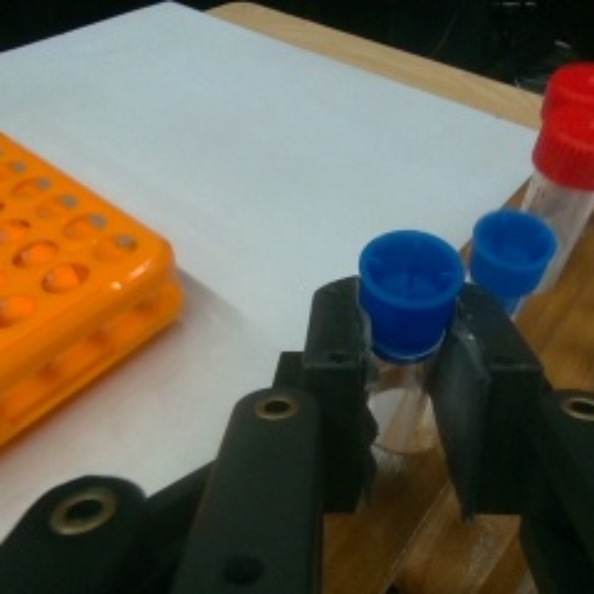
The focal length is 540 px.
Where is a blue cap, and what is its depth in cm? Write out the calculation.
Location: (409, 266)
Edges: (410, 231), (410, 360)
Span in pixels = 360 − 231 = 129 px
Physical span ≈ 2.1 cm
Depth = focal length × physical span / span in pixels = 540 × 2.1 / 129 = 8.8 cm
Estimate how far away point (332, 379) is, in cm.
7.6
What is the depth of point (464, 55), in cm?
153.9
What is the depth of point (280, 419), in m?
0.069
